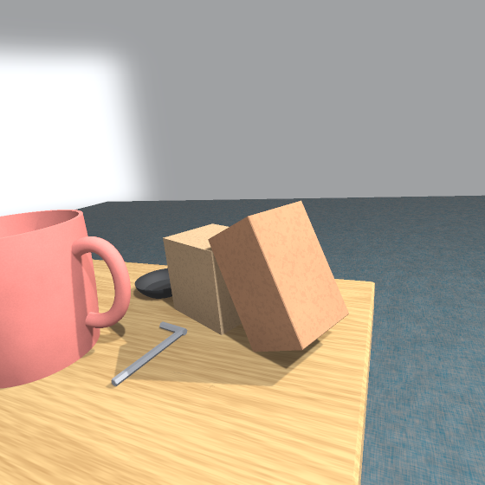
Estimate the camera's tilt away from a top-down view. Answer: roughly 73°
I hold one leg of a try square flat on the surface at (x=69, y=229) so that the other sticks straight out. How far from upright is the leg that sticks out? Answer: roughly 90°
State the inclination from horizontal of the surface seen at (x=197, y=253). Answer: roughly 89°
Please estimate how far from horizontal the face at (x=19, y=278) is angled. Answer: roughly 88°
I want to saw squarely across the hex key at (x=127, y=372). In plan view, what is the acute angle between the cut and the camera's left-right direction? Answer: roughly 33°
